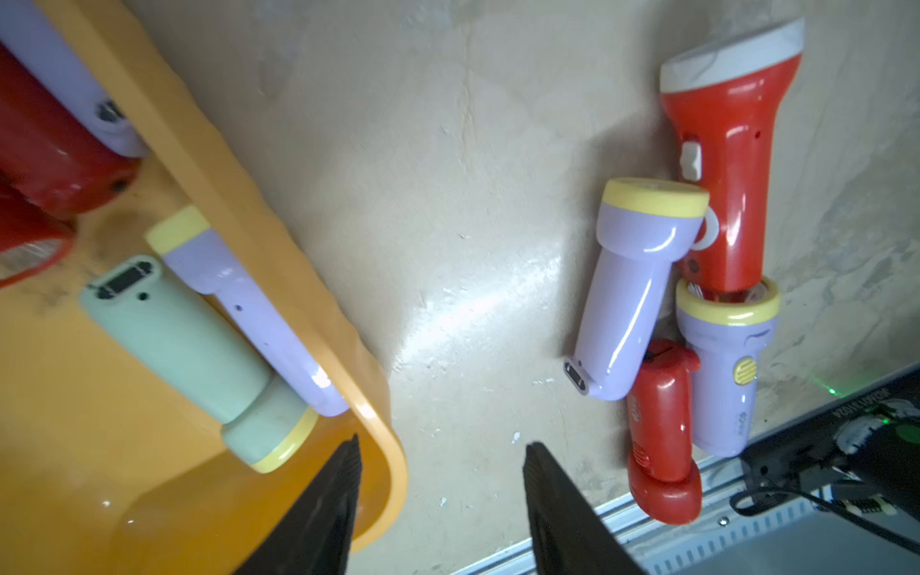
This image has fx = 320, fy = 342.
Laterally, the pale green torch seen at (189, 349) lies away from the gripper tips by 118 millimeters left.
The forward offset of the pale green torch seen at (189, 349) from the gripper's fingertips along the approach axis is 56 millimeters.
